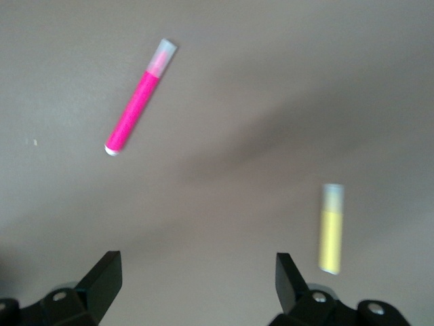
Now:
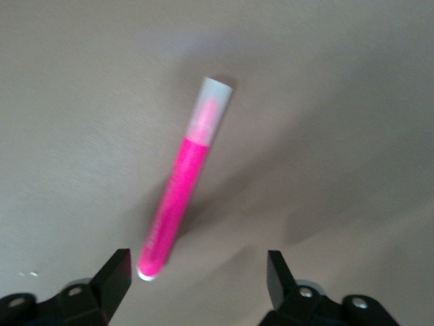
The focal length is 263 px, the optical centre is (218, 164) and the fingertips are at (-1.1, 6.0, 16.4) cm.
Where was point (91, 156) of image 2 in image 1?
[86, 71]
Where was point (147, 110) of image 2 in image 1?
[126, 50]
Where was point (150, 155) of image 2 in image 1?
[124, 77]
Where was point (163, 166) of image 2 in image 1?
[131, 85]
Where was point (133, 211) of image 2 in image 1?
[108, 110]
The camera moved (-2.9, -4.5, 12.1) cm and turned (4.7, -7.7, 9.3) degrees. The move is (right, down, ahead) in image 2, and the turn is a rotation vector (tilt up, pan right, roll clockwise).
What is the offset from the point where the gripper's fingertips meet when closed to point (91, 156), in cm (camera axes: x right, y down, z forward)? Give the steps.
In image 1: (86, 71)
Lens distortion: small
Corrected for the turn = (86, 71) rotated by (-4.7, 7.7, -9.3) degrees = (120, 117)
Shift in y = 117 - 156 = -39 px
Pixels from centre = 117 - 164 = -47 px
Depth = (focal length * move down - pixels from centre * move ahead) / shift = (263 * (-4.5) - (-47) * 12.1) / (-39) = (-1183.5 - (-568.7)) / (-39) = -614.8 / (-39) = 15.8 cm
Right of the camera = (x - centre x) * depth / focal length = (91 - 218) * 15.8 / 263 = -7.6 cm
Down from the camera = (y - centre y) * depth / focal length = (156 - 164) * 15.8 / 263 = -0.5 cm
From the fingertips = (right, down, depth) - fingertips = (-7.6, -0.5, 15.8) - (-1.1, 6.0, 16.4) = (-6.5, -6.5, -0.6) cm
Between the fingers? no
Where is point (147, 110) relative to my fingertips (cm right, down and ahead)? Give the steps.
In image 1: (126, 50)
Lens distortion: small
Corrected for the turn = (126, 50) rotated by (-4.7, 7.7, -9.3) degrees = (152, 91)
Shift in y = 91 - 110 = -19 px
Pixels from centre = 91 - 164 = -73 px
Depth = (focal length * move down - pixels from centre * move ahead) / shift = (263 * (-4.5) - (-73) * 12.1) / (-19) = (-1183.5 - (-883.3)) / (-19) = -300.2 / (-19) = 15.8 cm
Right of the camera = (x - centre x) * depth / focal length = (147 - 218) * 15.8 / 263 = -4.3 cm
Down from the camera = (y - centre y) * depth / focal length = (110 - 164) * 15.8 / 263 = -3.2 cm
From the fingertips = (right, down, depth) - fingertips = (-4.3, -3.2, 15.8) - (-1.1, 6.0, 16.4) = (-3.2, -9.2, -0.6) cm
Between the fingers? no
